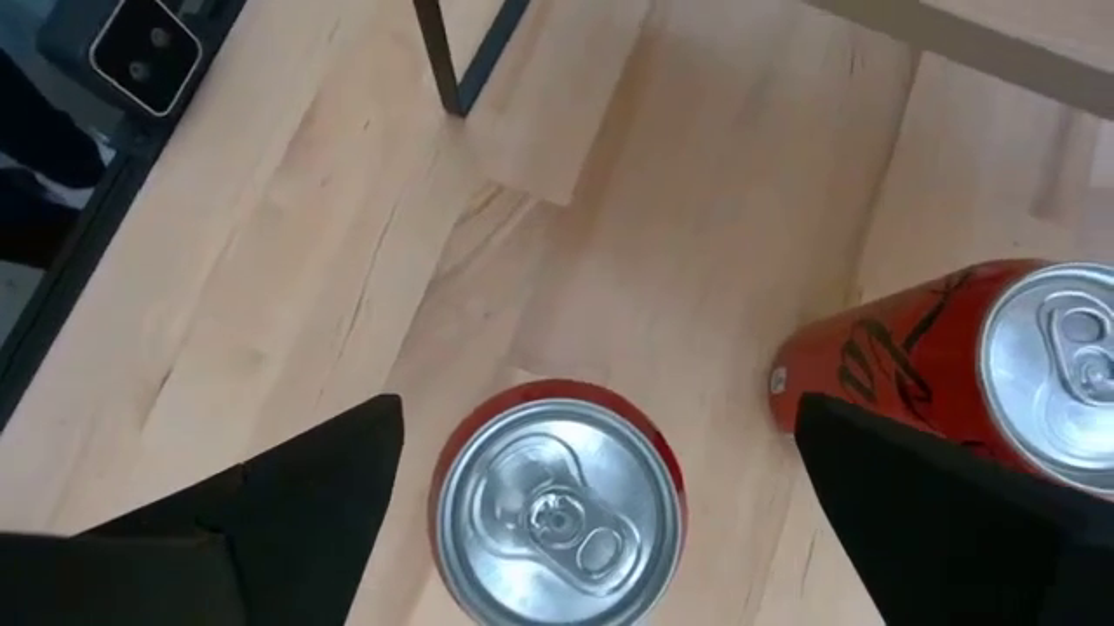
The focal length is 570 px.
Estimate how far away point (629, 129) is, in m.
0.28
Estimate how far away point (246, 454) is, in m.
0.25
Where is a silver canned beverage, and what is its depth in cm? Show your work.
Position in the image: (559, 513)
Edge pixels: (430, 503), (684, 503)
Apparent size = 684 - 430 = 254 px
Actual size ≈ 5.8 cm
Depth = focal length · actual size / apparent size = 570 · 5.8 / 254 = 13.0 cm
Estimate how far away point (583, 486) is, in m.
0.13
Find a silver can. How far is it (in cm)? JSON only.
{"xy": [1046, 346], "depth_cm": 13.3}
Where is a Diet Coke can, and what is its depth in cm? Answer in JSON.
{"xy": [972, 357], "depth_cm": 13.4}
